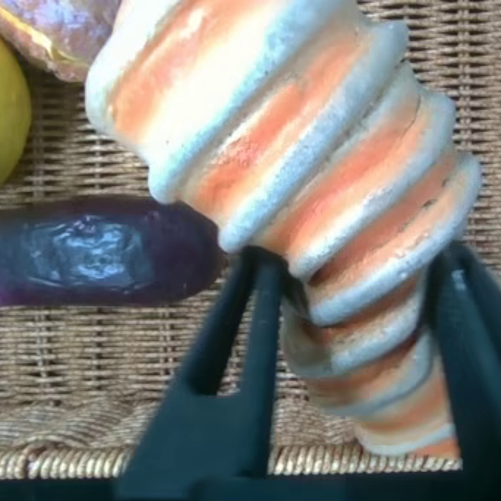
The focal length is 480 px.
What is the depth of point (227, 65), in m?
0.086
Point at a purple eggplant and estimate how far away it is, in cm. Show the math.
Pixel: (46, 252)
Edges: (37, 204), (39, 305)
Span in pixels = sqrt((39 - 37)**2 + (305 - 204)**2) = 101 px
True span ~ 3.7 cm
Depth = focal length * true span / span in pixels = 480 * 3.7 / 101 = 17.6 cm
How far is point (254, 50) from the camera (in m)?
0.085
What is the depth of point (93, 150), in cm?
21.7
